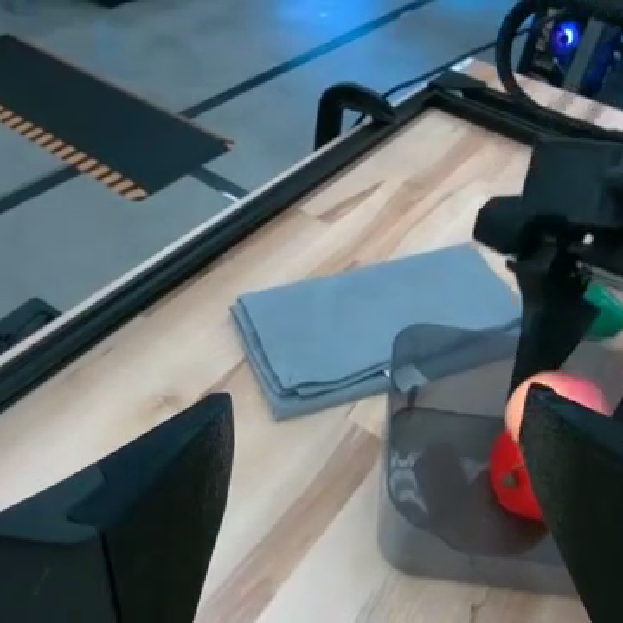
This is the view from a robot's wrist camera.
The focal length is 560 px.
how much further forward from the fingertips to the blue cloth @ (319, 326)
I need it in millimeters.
Something like 324 millimeters.
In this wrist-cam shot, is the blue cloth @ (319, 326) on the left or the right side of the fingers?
Left.
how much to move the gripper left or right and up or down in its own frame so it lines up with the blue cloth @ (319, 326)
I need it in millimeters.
Shift 14 millimeters left and 105 millimeters down.
